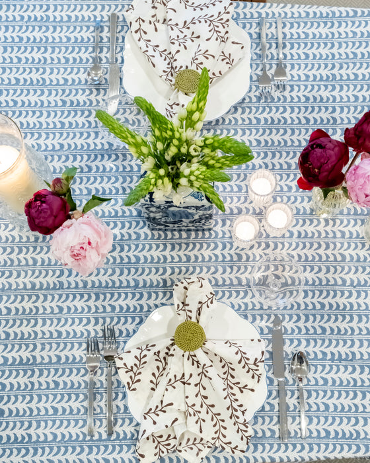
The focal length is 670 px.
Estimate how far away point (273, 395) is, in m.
1.309
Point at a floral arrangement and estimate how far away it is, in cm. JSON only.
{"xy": [180, 151], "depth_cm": 109.8}
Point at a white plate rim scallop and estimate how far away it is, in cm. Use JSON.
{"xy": [215, 331], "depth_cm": 131.6}
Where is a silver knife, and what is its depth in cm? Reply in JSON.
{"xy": [280, 373], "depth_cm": 130.7}
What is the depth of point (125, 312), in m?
1.359
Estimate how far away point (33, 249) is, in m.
1.384
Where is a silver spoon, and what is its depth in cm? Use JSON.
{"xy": [300, 376], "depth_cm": 131.1}
